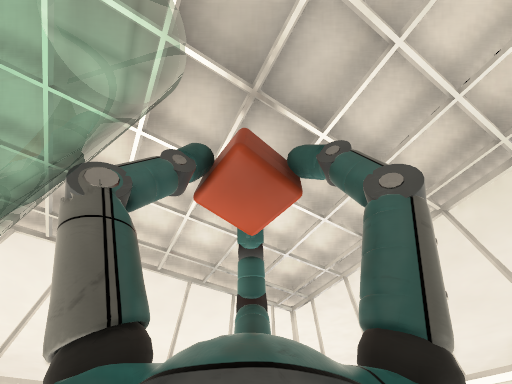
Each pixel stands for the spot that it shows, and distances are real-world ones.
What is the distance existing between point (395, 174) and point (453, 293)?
1.420ft

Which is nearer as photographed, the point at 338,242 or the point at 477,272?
the point at 338,242

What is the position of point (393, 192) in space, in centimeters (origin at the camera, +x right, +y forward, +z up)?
(4.4, 6.8, 0.0)

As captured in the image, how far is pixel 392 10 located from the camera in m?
0.138

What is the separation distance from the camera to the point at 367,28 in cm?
14.4

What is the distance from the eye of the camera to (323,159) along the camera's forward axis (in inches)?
3.91

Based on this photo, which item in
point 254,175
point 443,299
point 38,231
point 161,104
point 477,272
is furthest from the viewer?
point 477,272

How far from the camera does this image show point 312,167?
4.19 inches

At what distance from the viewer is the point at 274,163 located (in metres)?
0.107

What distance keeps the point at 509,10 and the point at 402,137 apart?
0.092 m

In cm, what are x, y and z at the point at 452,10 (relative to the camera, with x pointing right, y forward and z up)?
(12.7, 13.8, 11.7)

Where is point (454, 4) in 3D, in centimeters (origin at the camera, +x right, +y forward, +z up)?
(12.6, 13.6, 11.9)

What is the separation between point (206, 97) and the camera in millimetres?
171

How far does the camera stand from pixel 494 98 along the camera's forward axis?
170mm

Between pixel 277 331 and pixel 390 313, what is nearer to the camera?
pixel 390 313

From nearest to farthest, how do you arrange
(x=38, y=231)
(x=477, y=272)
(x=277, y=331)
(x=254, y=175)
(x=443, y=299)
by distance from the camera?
(x=443, y=299) < (x=254, y=175) < (x=38, y=231) < (x=477, y=272) < (x=277, y=331)

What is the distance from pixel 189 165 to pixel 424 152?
0.214 meters

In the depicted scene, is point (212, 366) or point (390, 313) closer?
point (212, 366)

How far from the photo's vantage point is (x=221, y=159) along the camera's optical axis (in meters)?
0.103

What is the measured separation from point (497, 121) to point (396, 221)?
0.706 feet

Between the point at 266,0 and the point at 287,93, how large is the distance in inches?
2.28

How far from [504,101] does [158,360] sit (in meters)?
0.807

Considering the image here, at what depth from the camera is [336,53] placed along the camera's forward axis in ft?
0.501
